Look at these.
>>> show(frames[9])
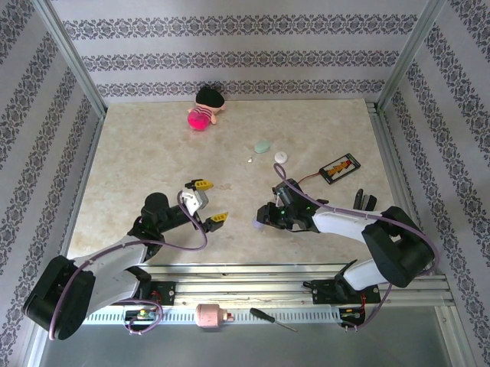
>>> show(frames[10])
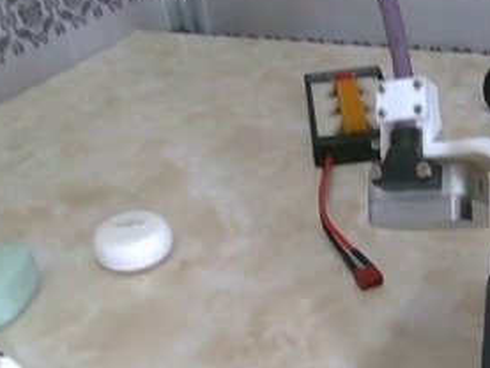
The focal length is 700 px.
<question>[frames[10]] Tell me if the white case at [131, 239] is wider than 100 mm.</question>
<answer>no</answer>
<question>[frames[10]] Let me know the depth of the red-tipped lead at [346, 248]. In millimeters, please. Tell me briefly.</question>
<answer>Approximately 410 mm.</answer>
